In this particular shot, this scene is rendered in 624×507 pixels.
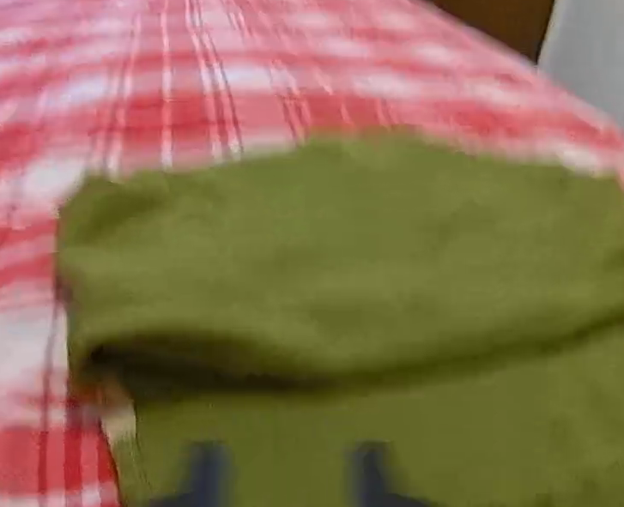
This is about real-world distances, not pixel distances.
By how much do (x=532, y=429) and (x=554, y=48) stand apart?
2.93m

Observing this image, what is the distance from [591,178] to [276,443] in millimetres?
374

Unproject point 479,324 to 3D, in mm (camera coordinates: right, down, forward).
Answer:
(84, 34, 252)

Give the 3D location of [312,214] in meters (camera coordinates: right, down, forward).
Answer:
(0.001, -0.024, 0.322)

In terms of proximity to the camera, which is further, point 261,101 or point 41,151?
point 261,101

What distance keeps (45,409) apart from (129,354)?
0.05m

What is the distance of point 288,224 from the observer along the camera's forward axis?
309 mm

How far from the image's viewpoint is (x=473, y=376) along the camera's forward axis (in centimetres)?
23.7

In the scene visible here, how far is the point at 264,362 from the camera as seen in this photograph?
0.21 metres

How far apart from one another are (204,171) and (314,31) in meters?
0.51

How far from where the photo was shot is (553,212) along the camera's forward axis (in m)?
0.38

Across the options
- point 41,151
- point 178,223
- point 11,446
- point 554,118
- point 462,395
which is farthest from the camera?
point 554,118

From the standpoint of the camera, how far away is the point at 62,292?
24.4cm

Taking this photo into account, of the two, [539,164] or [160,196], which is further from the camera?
[539,164]

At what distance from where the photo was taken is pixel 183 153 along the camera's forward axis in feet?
1.25

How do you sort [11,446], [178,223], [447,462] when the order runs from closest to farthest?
[11,446] < [447,462] < [178,223]

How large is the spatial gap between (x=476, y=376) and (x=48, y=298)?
0.21m

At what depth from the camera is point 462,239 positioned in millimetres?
321

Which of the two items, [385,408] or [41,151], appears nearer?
[385,408]

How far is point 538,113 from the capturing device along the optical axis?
601 mm

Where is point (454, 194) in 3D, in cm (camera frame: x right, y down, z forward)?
(10.4, -4.5, 37.4)

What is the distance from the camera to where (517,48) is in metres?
2.53

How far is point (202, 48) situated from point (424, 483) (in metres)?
0.56
